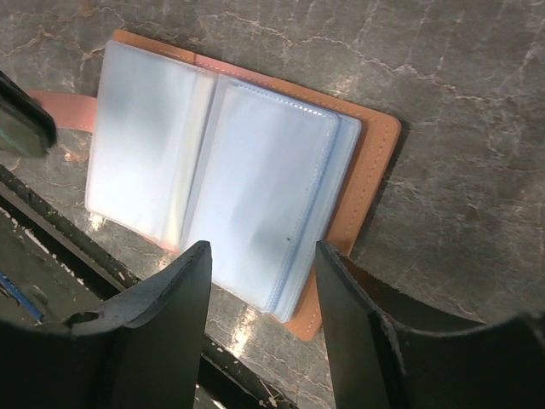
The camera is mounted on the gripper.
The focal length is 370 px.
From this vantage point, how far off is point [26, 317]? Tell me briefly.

The depth of point [26, 317] is 0.292 metres.

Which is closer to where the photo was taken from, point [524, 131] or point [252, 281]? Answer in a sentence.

Of point [524, 131] and point [252, 281], nearest the camera position is point [524, 131].

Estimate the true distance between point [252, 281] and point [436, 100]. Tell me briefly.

The Euclidean distance from point [252, 281] to point [436, 100] measures 0.107 metres.

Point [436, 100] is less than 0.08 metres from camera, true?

no

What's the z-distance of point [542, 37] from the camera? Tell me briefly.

By my estimate, point [542, 37] is 0.115 metres from the camera.

